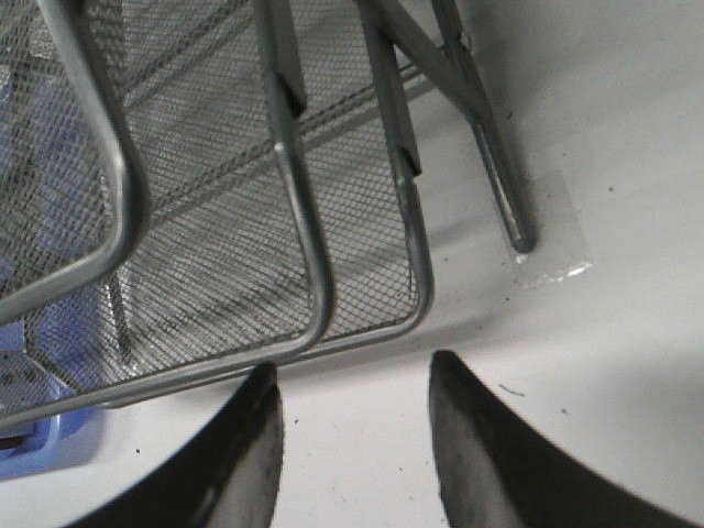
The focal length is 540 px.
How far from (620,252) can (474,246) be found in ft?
0.191

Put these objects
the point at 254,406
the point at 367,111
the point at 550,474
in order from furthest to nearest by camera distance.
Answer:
1. the point at 367,111
2. the point at 254,406
3. the point at 550,474

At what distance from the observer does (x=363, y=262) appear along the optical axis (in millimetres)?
274

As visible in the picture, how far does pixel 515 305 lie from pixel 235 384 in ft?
0.586

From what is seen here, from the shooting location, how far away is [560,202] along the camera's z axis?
0.221 meters

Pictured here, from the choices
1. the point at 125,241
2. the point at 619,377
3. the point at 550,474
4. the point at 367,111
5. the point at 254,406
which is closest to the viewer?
the point at 550,474

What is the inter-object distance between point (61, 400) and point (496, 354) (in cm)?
18.8

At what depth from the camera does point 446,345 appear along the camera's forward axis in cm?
24.3

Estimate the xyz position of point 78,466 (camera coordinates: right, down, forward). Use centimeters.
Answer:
(-20.0, 16.0, 40.6)

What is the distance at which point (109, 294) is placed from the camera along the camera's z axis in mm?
373

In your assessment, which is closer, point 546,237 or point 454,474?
point 454,474

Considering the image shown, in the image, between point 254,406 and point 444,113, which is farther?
point 444,113

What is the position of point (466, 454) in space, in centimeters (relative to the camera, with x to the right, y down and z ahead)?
(1.9, 3.2, 8.6)

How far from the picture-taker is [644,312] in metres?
0.199

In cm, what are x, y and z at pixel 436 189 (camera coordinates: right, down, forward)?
(4.1, -2.9, 25.5)

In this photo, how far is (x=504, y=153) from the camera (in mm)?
229

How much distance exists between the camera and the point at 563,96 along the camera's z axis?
226 millimetres

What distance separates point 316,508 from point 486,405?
0.216 m

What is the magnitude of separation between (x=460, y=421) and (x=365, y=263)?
0.186m

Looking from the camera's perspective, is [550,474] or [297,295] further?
[297,295]

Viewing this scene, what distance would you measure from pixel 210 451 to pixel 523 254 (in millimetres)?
178

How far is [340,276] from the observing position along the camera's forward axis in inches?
11.09

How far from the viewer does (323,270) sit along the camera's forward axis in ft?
0.439
